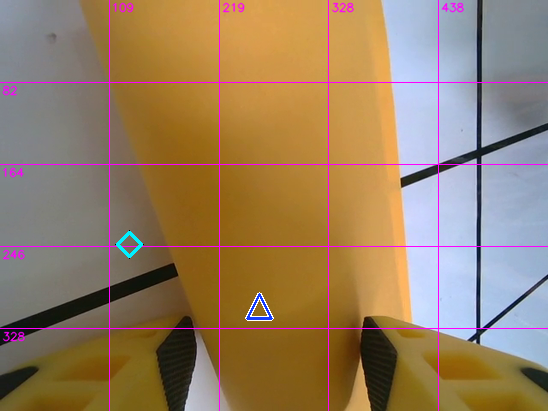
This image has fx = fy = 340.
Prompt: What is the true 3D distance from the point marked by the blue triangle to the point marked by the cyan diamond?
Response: 3.6cm

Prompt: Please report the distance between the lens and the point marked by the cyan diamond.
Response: 8.2cm

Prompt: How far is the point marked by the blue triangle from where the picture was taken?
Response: 8.7cm

